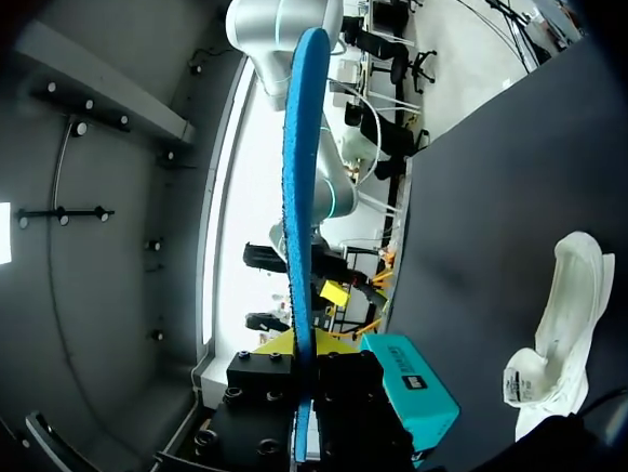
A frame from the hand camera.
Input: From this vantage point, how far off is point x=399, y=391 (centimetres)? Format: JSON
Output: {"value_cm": 39}
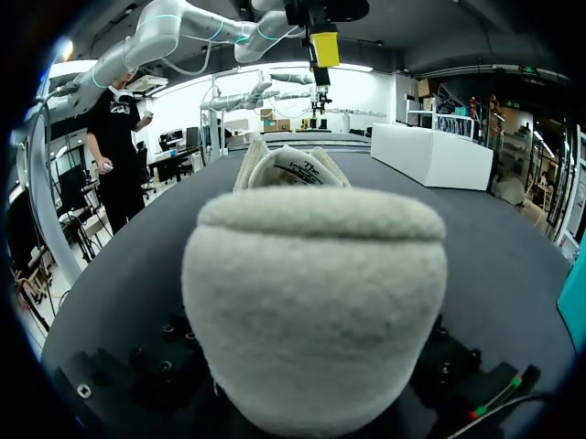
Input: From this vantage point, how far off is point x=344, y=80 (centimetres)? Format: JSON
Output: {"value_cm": 337}
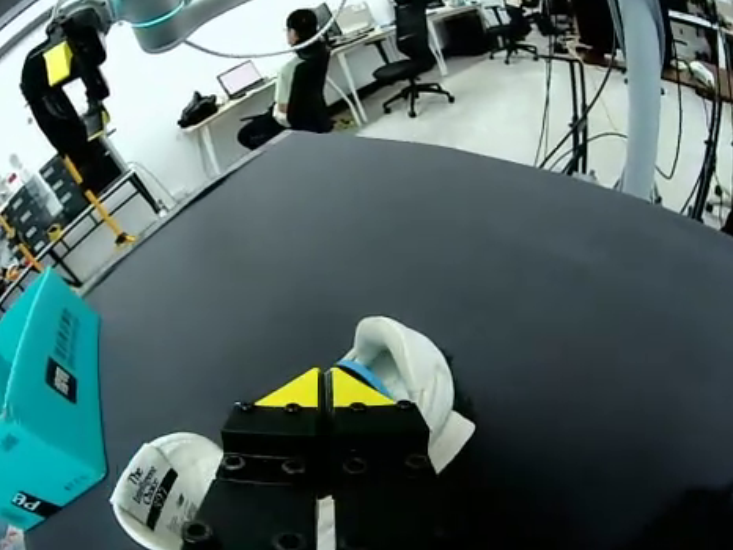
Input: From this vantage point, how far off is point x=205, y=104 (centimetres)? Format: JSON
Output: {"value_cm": 215}
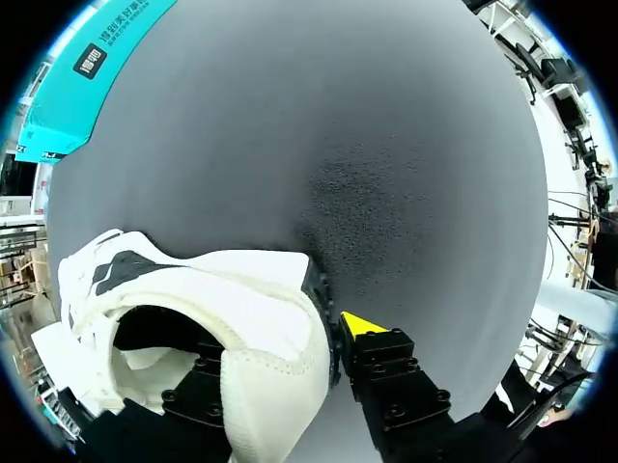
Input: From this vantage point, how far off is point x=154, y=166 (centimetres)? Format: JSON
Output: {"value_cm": 14}
